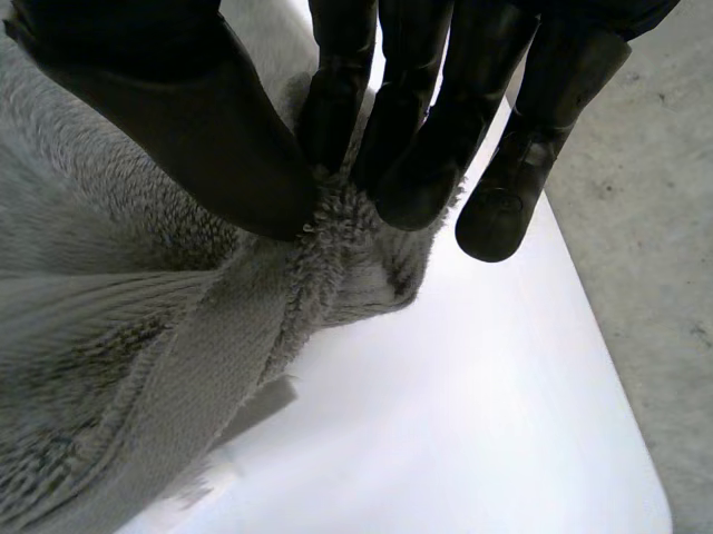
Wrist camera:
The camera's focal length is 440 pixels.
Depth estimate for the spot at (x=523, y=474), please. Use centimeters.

38.6 cm

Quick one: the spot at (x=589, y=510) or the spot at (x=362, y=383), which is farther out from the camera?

the spot at (x=589, y=510)

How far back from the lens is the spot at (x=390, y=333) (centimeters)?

34.2 cm

